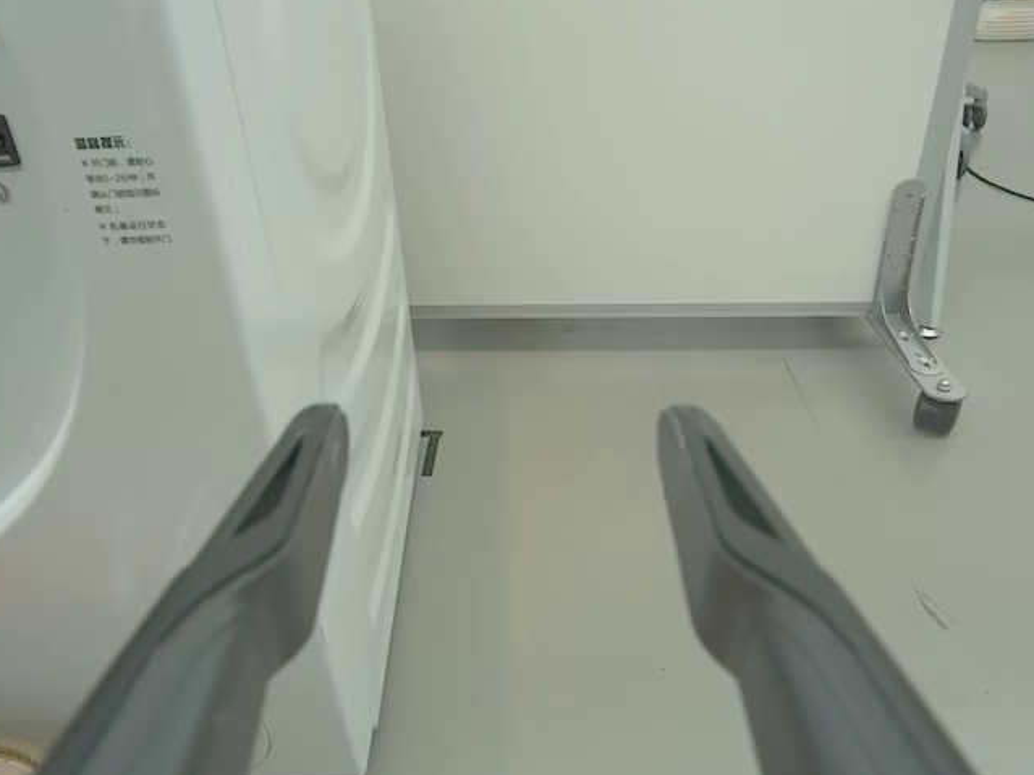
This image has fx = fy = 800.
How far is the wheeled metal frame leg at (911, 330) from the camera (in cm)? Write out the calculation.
Real span ≈ 25.0 cm
Edge pixels: (889, 210), (931, 433)
Apparent span = √((931 - 889)² + (433 - 210)²) = 227 px
Depth = focal length · real span / apparent span = 800 · 25.0 / 227 = 88.1 cm
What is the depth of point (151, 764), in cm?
5.9
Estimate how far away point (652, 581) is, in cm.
69.8
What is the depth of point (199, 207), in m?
0.31
